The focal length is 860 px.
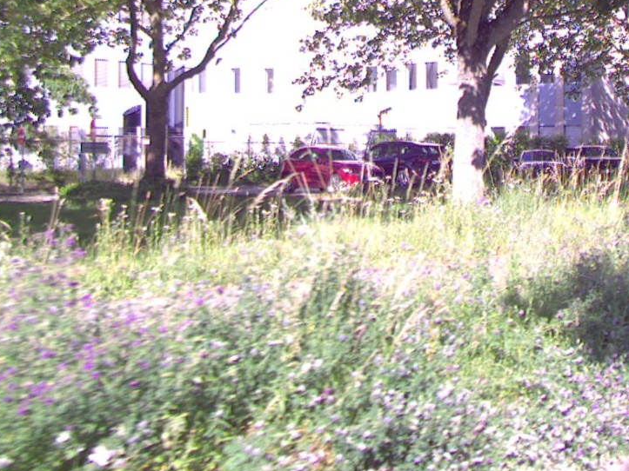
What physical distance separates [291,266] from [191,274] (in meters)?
1.22

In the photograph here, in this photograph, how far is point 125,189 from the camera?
21045mm

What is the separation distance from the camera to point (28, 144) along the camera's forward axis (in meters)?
32.9

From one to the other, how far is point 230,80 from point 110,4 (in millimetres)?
42329

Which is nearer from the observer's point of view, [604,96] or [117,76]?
[604,96]

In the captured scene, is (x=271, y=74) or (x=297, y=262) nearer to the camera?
(x=297, y=262)

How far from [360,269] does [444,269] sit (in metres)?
0.87

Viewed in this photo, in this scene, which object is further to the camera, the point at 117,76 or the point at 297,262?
the point at 117,76

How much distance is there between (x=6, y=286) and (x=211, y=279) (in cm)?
183

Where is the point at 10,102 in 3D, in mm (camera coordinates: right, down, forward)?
(-11100, -4786, 32832)

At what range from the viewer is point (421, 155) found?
87.7 feet

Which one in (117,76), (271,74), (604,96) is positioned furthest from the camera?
(271,74)

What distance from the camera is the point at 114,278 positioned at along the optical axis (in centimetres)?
802

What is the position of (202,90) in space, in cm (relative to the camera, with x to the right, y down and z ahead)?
(-812, -1027, 6387)

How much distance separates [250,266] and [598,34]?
34239mm

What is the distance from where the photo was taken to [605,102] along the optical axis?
5068cm

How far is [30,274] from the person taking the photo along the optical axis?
825 cm

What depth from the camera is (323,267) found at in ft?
29.2

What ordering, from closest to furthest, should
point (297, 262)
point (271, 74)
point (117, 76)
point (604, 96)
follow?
point (297, 262), point (604, 96), point (117, 76), point (271, 74)

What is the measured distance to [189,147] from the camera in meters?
38.0

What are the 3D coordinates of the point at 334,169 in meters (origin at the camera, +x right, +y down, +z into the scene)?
(0.65, -1.92, 26.20)

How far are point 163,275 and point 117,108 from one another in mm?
53792

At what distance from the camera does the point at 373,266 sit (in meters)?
9.28
